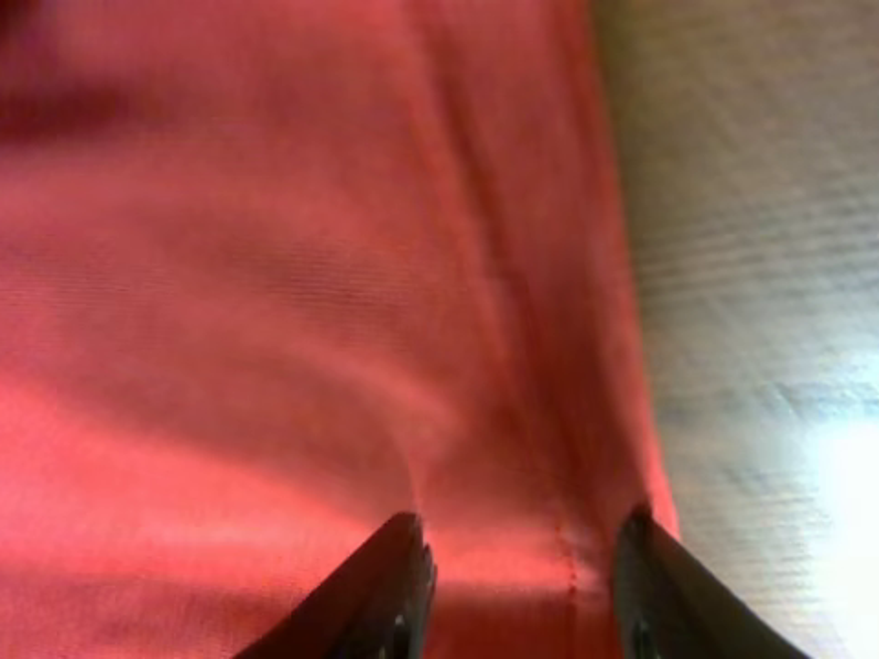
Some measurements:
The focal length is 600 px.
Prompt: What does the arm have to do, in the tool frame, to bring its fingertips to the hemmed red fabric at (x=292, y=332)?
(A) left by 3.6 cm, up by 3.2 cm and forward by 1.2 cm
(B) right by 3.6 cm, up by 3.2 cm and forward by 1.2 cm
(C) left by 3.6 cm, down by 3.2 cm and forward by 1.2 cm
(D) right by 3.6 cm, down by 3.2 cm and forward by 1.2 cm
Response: (A)

